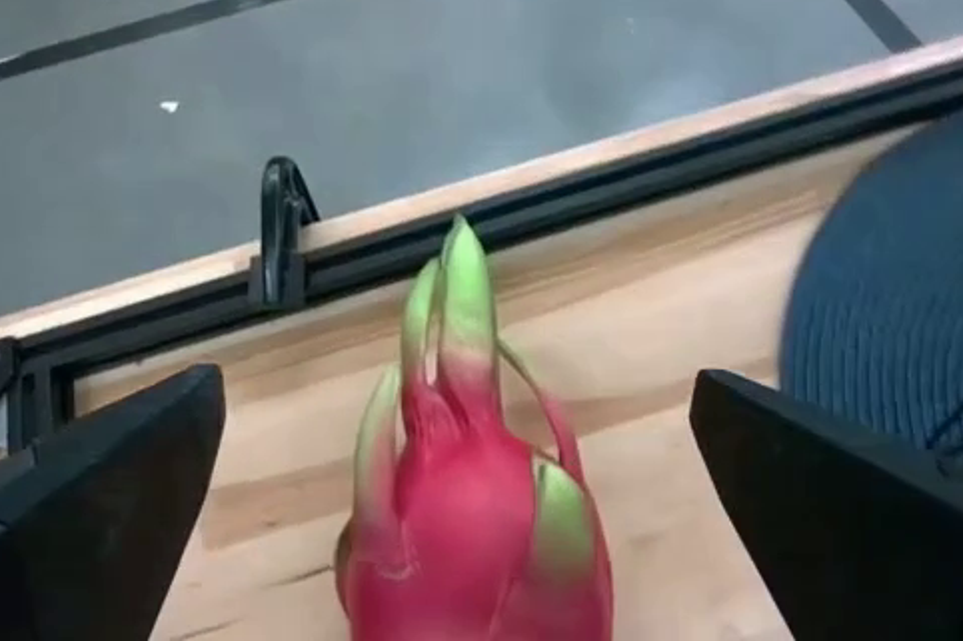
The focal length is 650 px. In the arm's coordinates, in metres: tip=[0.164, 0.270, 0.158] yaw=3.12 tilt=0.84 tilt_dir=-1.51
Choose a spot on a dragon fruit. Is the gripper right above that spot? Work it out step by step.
Dragon fruit: at (474, 554)
Spot straight below the gripper: (477, 508)
Error right in the picture ≈ -0.002 m
Error up in the picture ≈ -0.014 m
Picture right, in the arm's axes = (cos(yaw), sin(yaw)) = (cos(3.12), sin(3.12)) = (-1.000, 0.022)
Picture up, in the arm's axes = (-sin(yaw), cos(yaw)) = (-0.022, -1.000)
Move = error right × picture right + error up × picture up = -0.002 × (-1.000, 0.022) + (-0.014) × (-0.022, -1.000) = (0.002, 0.014) m
New position = tip + move = (0.164, 0.270) + (0.002, 0.014) = (0.166, 0.284) m
Distance to move = √(0.002² + 0.014²) = 0.014 m
Lined up (within 0.02 m)? 0.014 < 0.02, so yes
